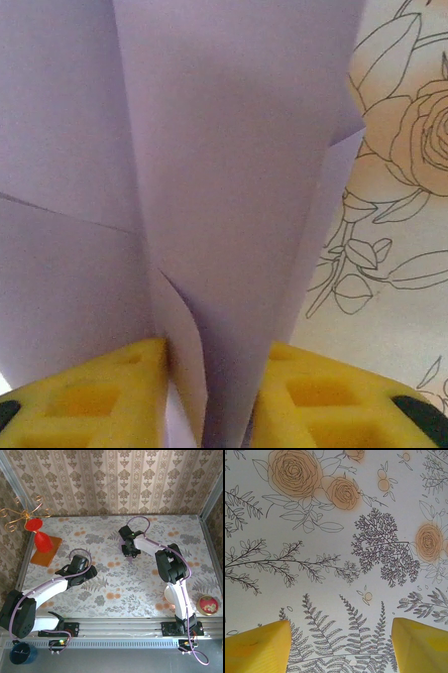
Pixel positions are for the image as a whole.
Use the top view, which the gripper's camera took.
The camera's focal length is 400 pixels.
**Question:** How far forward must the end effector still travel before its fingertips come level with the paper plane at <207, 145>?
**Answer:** 6 mm.

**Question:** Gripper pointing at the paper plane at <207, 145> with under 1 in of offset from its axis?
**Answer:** No.

